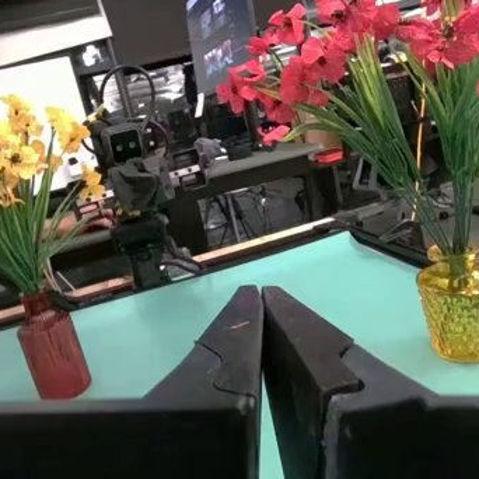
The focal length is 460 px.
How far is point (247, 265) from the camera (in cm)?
78.8
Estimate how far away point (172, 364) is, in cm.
52.2
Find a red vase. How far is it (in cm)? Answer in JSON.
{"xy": [49, 339], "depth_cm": 50.1}
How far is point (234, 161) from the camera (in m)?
1.22
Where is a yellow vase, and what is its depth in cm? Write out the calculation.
Position in the image: (462, 282)
Edges: (460, 255), (460, 362)
Size in the image = 362 − 255 = 107 px
Actual size ≈ 9.9 cm
Distance = focal length × actual size ÷ size in the image = 460 × 9.9 ÷ 107 = 42.6 cm
